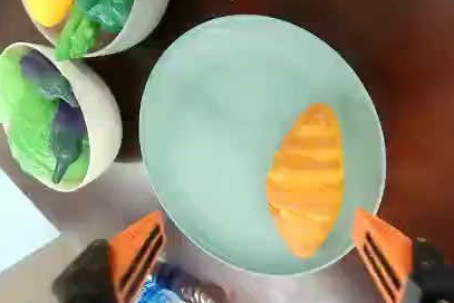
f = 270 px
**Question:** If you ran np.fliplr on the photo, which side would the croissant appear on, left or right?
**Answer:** left

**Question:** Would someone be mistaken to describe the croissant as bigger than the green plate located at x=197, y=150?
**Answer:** yes

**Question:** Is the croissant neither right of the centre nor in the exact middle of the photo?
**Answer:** no

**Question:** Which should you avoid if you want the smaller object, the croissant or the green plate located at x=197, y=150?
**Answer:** the green plate

